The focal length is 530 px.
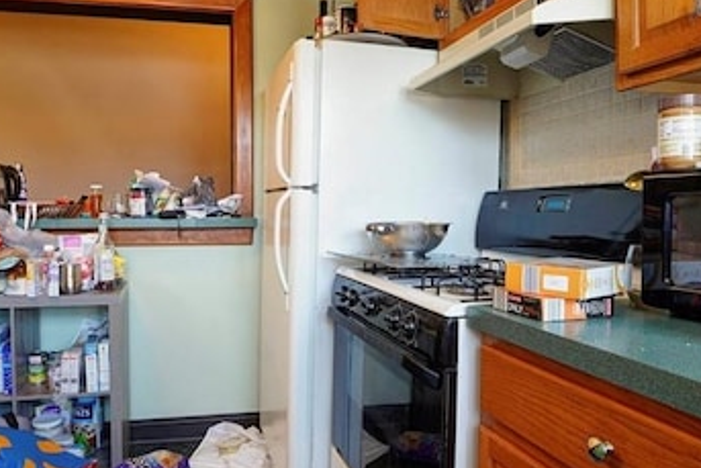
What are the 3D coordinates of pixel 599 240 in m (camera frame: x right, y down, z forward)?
(0.61, 0.01, 1.40)

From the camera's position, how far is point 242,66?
250 cm

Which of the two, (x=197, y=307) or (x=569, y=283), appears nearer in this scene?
(x=569, y=283)

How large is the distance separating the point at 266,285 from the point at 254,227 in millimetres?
348

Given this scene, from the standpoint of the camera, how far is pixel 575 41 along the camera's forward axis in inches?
52.4

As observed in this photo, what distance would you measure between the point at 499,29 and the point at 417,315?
0.71 m

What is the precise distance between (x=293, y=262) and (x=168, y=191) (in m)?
0.99

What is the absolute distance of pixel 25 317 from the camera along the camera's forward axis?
2210 millimetres

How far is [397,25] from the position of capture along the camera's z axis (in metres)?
1.74

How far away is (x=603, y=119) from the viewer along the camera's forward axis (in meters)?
1.50

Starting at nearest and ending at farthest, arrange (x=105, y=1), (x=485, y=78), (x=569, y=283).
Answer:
(x=569, y=283) → (x=485, y=78) → (x=105, y=1)

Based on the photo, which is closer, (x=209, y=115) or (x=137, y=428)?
(x=137, y=428)

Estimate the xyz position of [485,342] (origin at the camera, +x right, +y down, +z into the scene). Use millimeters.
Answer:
(258, 212, 1081)

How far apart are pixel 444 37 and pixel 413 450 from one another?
50.4 inches

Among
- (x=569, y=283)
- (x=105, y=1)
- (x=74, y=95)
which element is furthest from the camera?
(x=74, y=95)

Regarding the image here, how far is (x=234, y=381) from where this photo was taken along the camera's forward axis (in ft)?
8.42

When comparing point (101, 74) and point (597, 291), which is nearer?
point (597, 291)

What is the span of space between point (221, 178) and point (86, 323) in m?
1.88

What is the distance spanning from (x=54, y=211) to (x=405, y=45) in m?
1.71

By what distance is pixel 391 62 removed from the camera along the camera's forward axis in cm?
180

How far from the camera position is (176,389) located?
249 cm

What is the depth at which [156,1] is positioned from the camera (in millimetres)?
2385

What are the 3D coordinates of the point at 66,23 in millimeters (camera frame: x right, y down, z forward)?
(-1954, -1443, 3449)
